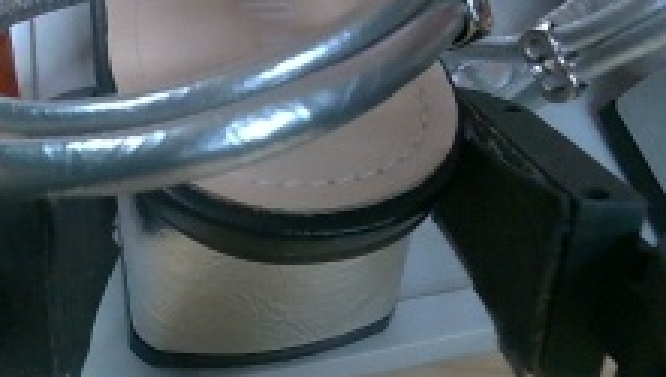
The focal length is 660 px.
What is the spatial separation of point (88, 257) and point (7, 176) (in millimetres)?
23

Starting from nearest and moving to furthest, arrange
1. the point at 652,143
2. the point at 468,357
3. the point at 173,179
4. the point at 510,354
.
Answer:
the point at 173,179, the point at 510,354, the point at 468,357, the point at 652,143

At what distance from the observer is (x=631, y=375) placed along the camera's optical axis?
0.08m

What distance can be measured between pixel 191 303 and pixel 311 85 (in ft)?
0.11

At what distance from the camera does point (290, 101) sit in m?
0.07

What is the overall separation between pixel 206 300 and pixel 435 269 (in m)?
0.07

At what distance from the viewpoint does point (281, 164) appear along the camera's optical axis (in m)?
0.08

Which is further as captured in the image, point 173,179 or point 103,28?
point 103,28

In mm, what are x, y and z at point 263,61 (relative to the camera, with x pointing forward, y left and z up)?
(74, 8, 15)

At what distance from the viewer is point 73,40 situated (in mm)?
154

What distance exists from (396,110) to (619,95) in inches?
4.78

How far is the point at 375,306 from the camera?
0.10 metres

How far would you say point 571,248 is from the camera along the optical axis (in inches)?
3.05

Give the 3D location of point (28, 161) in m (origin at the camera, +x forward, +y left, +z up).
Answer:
(0.064, 0.031, 0.003)

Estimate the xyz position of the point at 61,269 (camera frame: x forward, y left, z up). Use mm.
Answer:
(75, 32, -10)

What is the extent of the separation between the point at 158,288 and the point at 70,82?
0.263 ft

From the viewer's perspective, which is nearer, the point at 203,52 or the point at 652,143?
the point at 203,52

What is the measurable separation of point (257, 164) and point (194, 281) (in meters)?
0.02

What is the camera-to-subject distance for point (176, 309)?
90 mm

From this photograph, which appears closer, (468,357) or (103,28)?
(103,28)

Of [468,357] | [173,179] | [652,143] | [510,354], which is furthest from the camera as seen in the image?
[652,143]

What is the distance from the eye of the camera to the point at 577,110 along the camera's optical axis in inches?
7.26

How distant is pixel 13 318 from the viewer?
7.3 cm
